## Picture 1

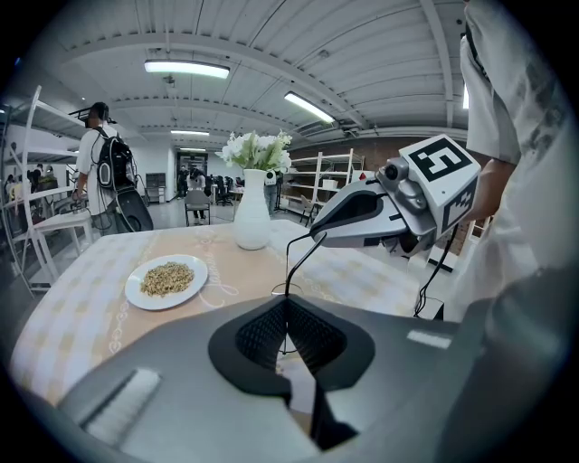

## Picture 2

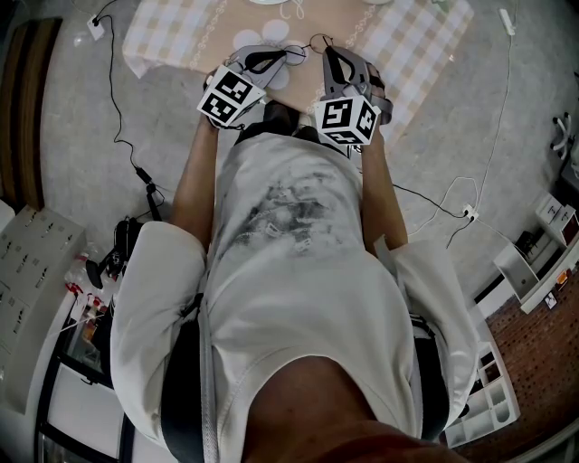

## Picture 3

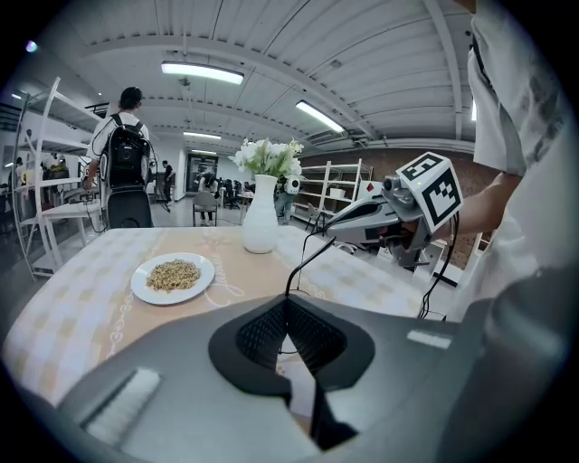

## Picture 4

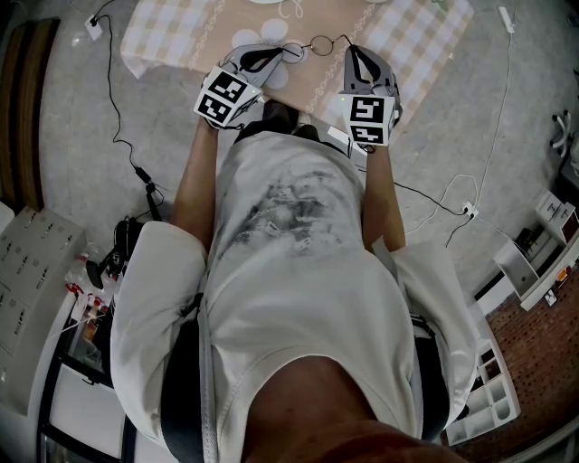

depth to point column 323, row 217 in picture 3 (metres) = 3.6
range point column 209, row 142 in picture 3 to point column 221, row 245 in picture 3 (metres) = 6.2
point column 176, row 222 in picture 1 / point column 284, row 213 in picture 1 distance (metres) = 3.2
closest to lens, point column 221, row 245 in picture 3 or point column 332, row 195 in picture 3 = point column 221, row 245 in picture 3
